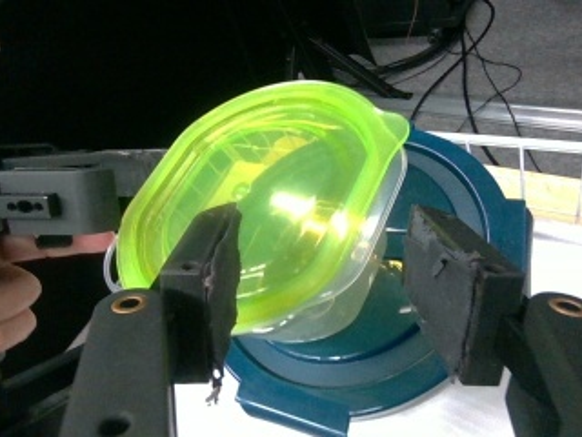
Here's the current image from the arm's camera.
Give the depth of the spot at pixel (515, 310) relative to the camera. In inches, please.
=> 2.8 inches
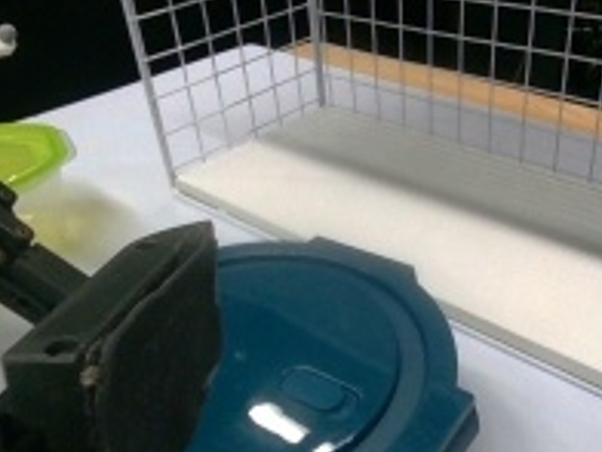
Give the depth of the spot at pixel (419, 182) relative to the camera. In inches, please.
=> 17.0 inches
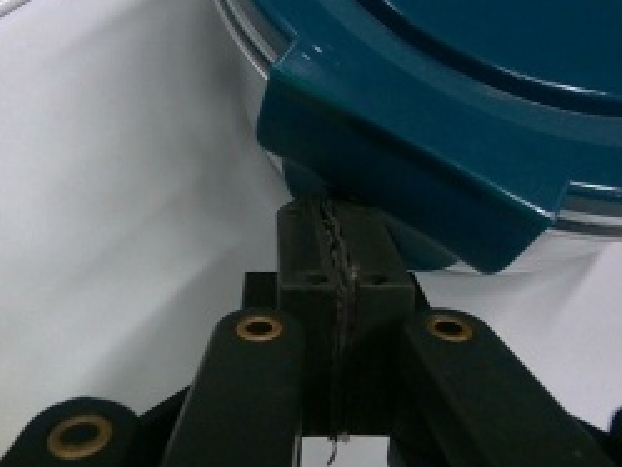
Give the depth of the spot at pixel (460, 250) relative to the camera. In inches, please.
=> 3.4 inches
